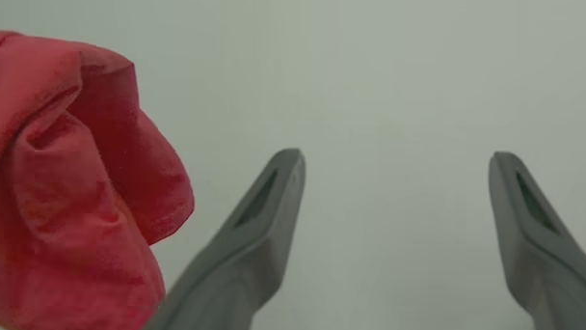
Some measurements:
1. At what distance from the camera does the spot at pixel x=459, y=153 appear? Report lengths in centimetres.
It's roughly 57.8 centimetres from the lens.
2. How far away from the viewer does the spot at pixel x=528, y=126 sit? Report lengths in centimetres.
Looks like 53.9 centimetres.
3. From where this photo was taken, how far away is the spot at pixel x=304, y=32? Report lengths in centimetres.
It's 59.7 centimetres away.
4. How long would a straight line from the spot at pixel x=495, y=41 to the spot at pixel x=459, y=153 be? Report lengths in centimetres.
The distance is about 14.8 centimetres.
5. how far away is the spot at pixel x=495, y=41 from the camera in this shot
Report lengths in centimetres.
The spot at pixel x=495, y=41 sits about 52.2 centimetres away.
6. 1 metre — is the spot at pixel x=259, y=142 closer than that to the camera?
Yes.
